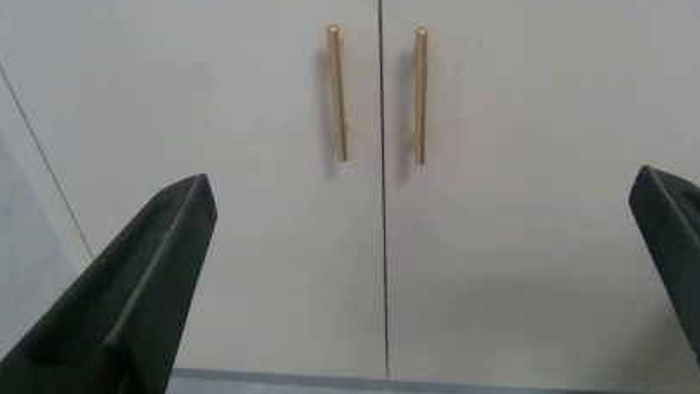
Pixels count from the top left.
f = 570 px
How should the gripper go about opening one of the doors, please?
Grasp its handle and pull gently
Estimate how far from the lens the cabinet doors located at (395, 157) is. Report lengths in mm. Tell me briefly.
Roughly 612 mm from the viewpoint.
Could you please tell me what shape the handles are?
Long, thin straight bars
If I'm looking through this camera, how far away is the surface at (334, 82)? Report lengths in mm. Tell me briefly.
That's 523 mm.
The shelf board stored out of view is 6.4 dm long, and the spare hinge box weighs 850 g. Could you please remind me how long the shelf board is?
The shelf board is 6.4 dm long.
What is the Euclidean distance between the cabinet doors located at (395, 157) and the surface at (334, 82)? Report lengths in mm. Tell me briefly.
The distance is about 125 mm.
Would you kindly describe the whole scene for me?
A pair of pale, flat cabinet doors fills most of the view, with a narrow dark gap between them. Each door has a gold-toned vertical handle near the gap. Two dark gripper fingers reach in from the left and right edges.
